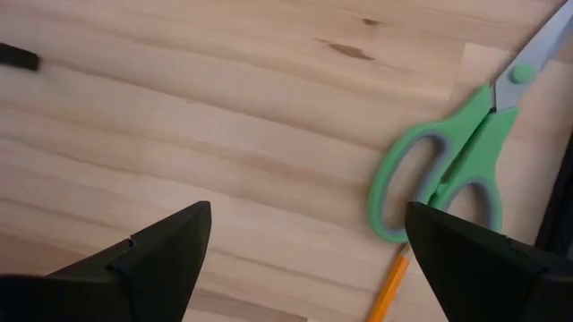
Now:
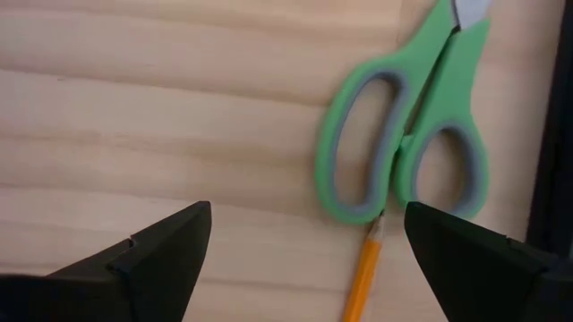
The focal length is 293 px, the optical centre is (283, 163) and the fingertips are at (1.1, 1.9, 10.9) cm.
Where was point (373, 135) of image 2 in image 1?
[417, 178]
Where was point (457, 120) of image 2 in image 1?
[483, 178]
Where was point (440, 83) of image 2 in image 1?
[474, 149]
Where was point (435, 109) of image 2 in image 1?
[467, 167]
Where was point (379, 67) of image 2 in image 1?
[428, 130]
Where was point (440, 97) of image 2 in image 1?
[472, 159]
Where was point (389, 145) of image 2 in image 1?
[428, 188]
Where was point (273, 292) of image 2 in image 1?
[318, 283]
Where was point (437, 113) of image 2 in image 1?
[468, 170]
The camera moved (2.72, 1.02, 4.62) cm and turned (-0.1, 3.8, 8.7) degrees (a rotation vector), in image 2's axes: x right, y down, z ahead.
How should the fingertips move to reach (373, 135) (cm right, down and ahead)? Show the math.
Match in image 1: (417, 178)
Lens distortion: small
Without the rotation = (417, 178) rotated by (0.1, -3.8, -8.7) degrees = (395, 159)
Parallax in y = 159 - 135 = 24 px
Pixels from centre = 159 - 163 = -4 px
Depth = (focal length · move down - pixels from centre · move ahead) / parallax = (293 · 1.02 - (-4) · 4.62) / 24 = (298.86 - (-18.48)) / 24 = 317.34 / 24 = 13.2 cm
Right of the camera = (x - centre x) · depth / focal length = (373 - 283) · 13.2 / 293 = 4.1 cm
Down from the camera = (y - centre y) · depth / focal length = (135 - 163) · 13.2 / 293 = -1.3 cm
From the fingertips = (right, down, depth) - fingertips = (4.1, -1.3, 13.2) - (1.1, 1.9, 10.9) = (3.0, -3.2, 2.3) cm
Between the fingers? no
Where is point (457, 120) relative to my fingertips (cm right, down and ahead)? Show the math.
Match in image 1: (483, 178)
Lens distortion: small
Without the rotation = (483, 178) rotated by (0.1, -3.8, -8.7) degrees = (456, 149)
Parallax in y = 149 - 120 = 29 px
Pixels from centre = 149 - 163 = -14 px
Depth = (focal length · move down - pixels from centre · move ahead) / parallax = (293 · 1.02 - (-14) · 4.62) / 29 = (298.86 - (-64.68)) / 29 = 363.54 / 29 = 12.5 cm
Right of the camera = (x - centre x) · depth / focal length = (457 - 283) · 12.5 / 293 = 7.4 cm
Down from the camera = (y - centre y) · depth / focal length = (120 - 163) · 12.5 / 293 = -1.8 cm
From the fingertips = (right, down, depth) - fingertips = (7.4, -1.8, 12.5) - (1.1, 1.9, 10.9) = (6.3, -3.7, 1.6) cm
Between the fingers? no
